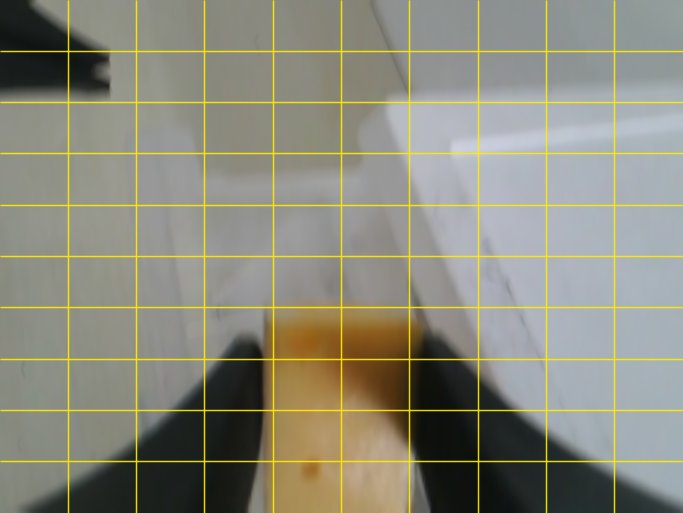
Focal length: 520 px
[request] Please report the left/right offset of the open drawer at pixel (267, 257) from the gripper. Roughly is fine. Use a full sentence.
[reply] The left-right offset of the open drawer at pixel (267, 257) with respect to the end effector is 5 centimeters to the left.
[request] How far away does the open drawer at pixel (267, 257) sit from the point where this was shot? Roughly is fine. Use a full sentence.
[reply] The open drawer at pixel (267, 257) lies at roughly 39 centimeters from the camera.
